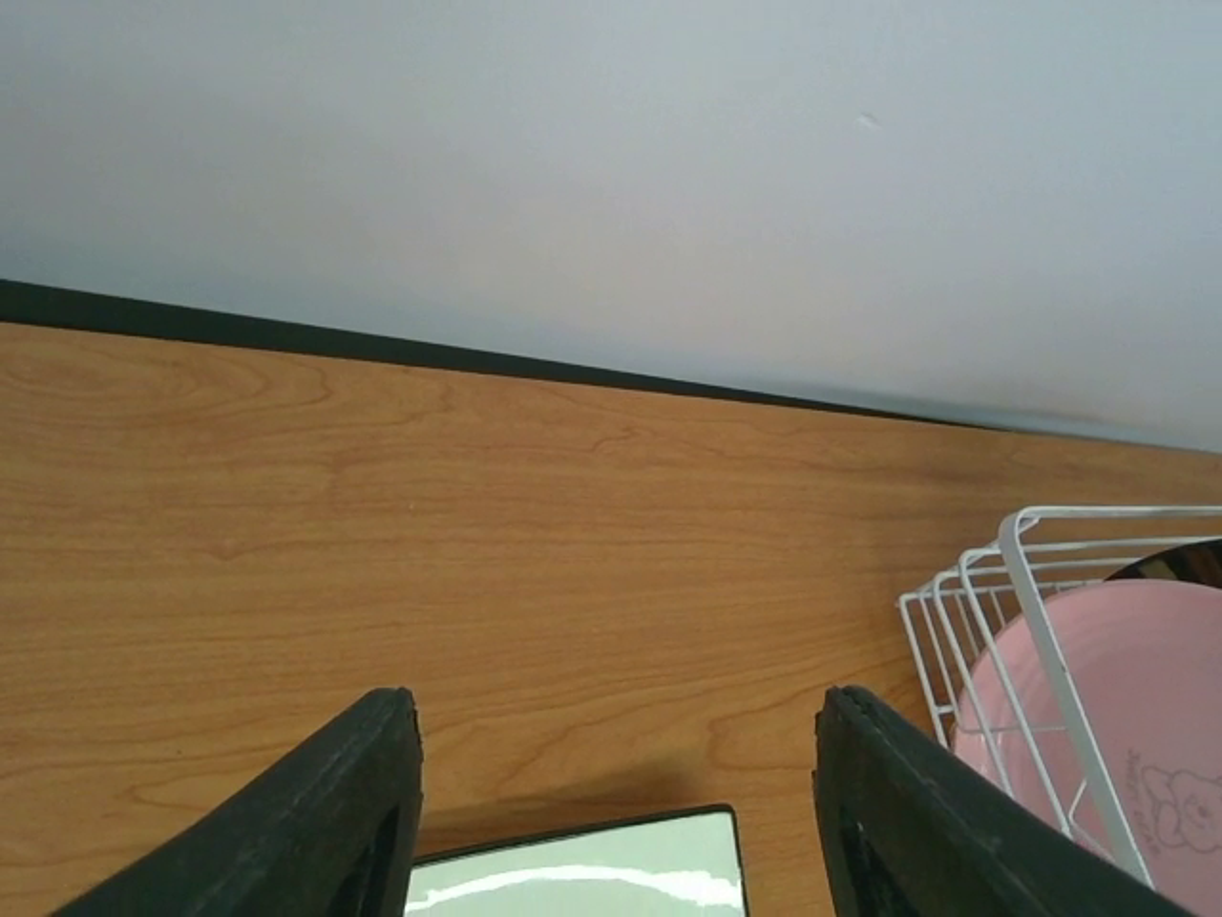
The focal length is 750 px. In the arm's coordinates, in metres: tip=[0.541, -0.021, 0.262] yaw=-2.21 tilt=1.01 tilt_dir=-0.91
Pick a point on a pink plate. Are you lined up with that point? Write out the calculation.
Pink plate: pixel (1138, 639)
Spot straight below the gripper: (373, 840)
Error right in the image ≈ 0.314 m
Error up in the image ≈ 0.082 m
Image right, in the arm's axes = (cos(yaw), sin(yaw)) = (cos(-2.21), sin(-2.21)) = (-0.597, -0.803)
Image up, in the arm's axes = (-sin(yaw), cos(yaw)) = (0.803, -0.597)
Move = error right × image right + error up × image up = 0.314 × (-0.597, -0.803) + 0.082 × (0.803, -0.597) = (-0.122, -0.301) m
Goal = tip + move = (0.541, -0.021) + (-0.122, -0.301) = (0.419, -0.322) m
Distance to move = √((-0.122)² + (-0.301)²) = 0.325 m
Lined up (within 0.02 m)? 0.325 ≥ 0.02, so no
